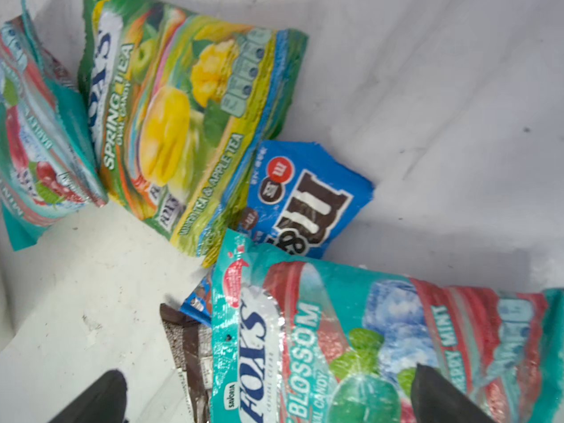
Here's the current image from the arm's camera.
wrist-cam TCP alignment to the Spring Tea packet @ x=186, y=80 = 1.5 in to the left and 2.9 in up
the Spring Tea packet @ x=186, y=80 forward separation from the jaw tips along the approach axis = 4.1 in
